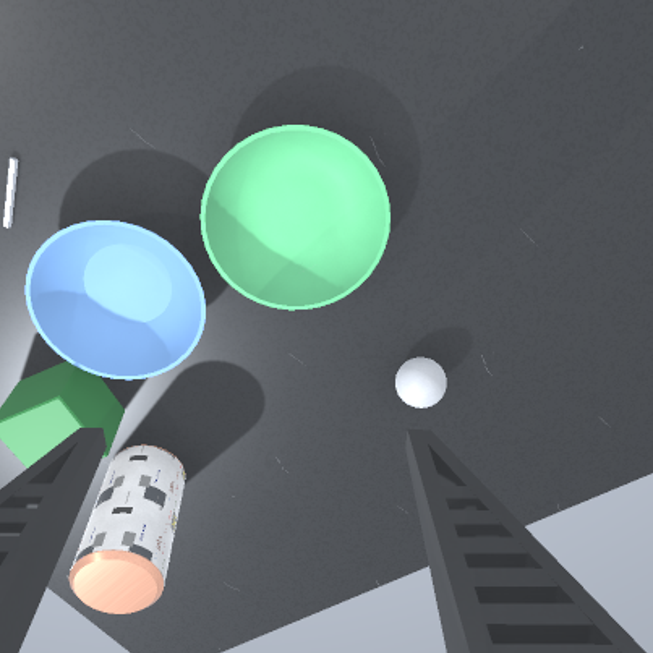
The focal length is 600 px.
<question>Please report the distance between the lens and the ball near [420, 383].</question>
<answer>451 millimetres</answer>
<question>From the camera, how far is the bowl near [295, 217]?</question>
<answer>418 millimetres</answer>
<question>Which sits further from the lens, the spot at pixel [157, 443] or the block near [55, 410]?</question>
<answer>the spot at pixel [157, 443]</answer>
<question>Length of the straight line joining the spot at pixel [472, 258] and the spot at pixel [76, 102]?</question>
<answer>288 millimetres</answer>
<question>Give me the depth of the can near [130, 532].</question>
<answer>417 millimetres</answer>
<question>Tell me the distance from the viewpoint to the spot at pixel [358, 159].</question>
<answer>383 millimetres</answer>
